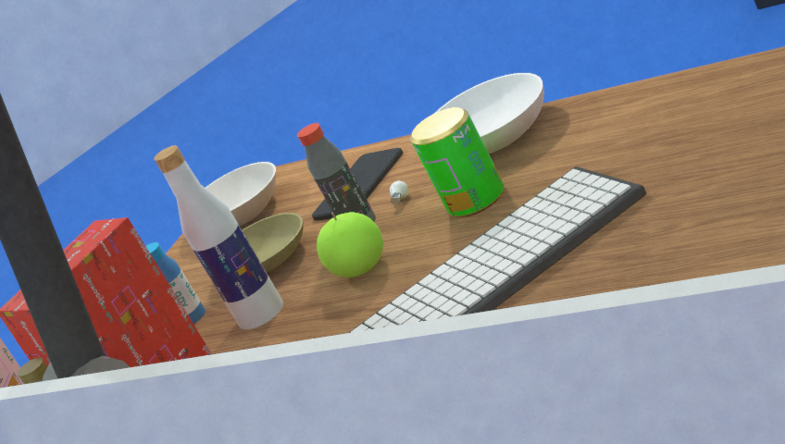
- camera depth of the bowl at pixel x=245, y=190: 2.3 metres
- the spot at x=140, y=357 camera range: 1.8 metres
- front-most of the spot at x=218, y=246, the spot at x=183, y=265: the spot at x=218, y=246
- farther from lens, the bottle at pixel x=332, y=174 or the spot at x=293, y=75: the spot at x=293, y=75
